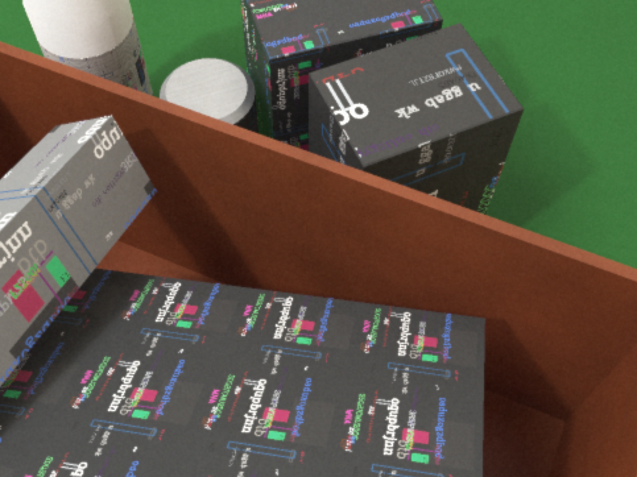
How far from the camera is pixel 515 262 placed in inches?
14.16

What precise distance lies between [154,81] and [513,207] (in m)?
0.29

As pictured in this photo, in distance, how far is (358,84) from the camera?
39.6 cm

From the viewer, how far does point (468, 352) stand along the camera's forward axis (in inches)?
13.97

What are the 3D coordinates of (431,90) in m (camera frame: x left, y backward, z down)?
(-0.056, -0.395, -0.074)

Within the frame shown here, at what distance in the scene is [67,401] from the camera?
0.33m

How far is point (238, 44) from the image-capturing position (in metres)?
0.63

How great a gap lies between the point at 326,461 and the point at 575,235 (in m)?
0.31

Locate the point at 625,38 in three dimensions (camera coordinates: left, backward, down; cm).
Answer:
(-24.6, -64.1, -16.0)

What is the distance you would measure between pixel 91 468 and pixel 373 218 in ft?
0.56

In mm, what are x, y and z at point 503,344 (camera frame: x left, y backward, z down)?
(-100, -427, 58)

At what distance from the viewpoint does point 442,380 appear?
1.116 feet

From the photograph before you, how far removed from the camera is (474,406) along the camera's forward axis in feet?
1.07

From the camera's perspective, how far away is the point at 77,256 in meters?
0.35

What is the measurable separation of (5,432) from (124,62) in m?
0.26

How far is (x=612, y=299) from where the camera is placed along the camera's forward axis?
35.1 centimetres
